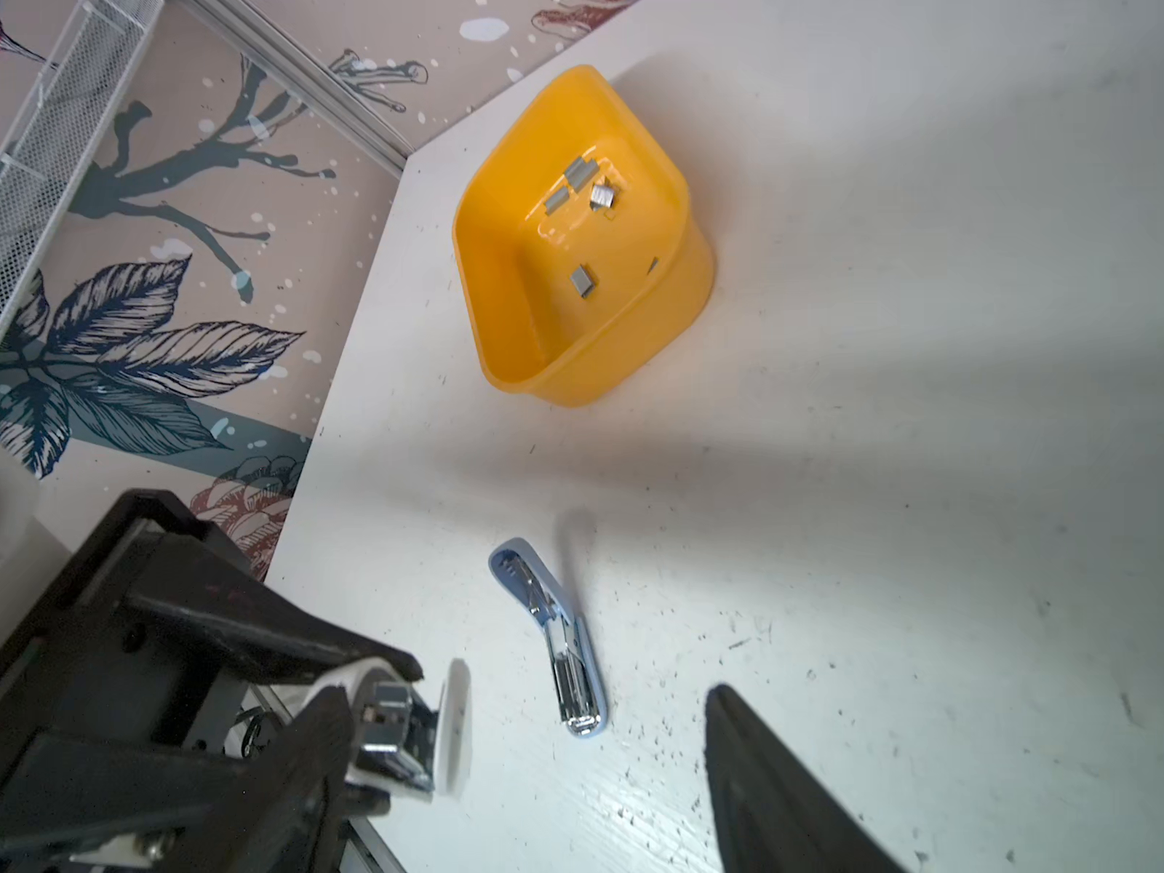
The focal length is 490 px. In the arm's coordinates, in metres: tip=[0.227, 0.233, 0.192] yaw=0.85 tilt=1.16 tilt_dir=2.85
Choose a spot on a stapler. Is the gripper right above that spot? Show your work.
Stapler: pixel (408, 729)
Going straight down, the gripper lands at: (813, 713)
Offset right in the image ≈ -0.043 m
Offset up in the image ≈ -0.004 m
Image right, in the arm's axes = (cos(yaw), sin(yaw)) = (cos(0.85), sin(0.85)) = (0.660, 0.751)
Image up, in the arm's axes = (-sin(yaw), cos(yaw)) = (-0.751, 0.660)
Move = offset right × image right + offset up × image up = -0.043 × (0.660, 0.751) + (-0.004) × (-0.751, 0.660) = (-0.025, -0.035) m
Goal = tip + move = (0.227, 0.233) + (-0.025, -0.035) = (0.202, 0.198) m
Distance to move = √((-0.025)² + (-0.035)²) = 0.043 m
Lined up (within 0.02 m)? 0.043 ≥ 0.02, so no
